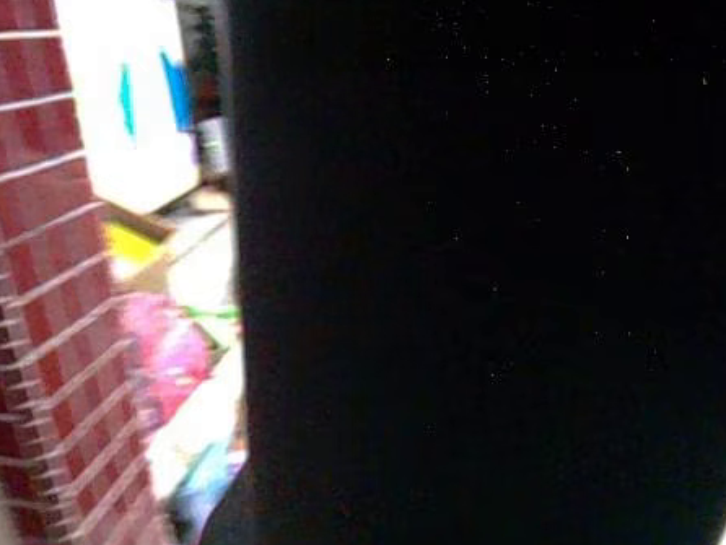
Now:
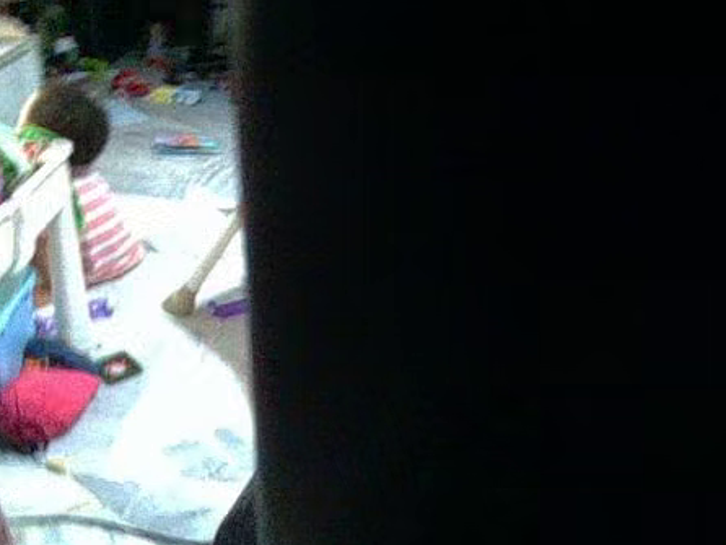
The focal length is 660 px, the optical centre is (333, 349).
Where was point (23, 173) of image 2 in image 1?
[222, 350]
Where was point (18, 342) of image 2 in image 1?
[214, 491]
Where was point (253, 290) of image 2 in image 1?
on the gripper
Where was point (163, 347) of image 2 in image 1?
hidden
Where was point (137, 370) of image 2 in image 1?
hidden
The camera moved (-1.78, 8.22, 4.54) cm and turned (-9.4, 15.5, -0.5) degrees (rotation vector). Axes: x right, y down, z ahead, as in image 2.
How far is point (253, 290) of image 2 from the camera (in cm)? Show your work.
Match in image 1: it moves with the camera, so can't triangulate
Depth ≈ 5.9 cm
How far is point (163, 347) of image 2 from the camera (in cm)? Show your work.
Match in image 1: hidden, so can't triangulate
Depth ≈ 134.2 cm
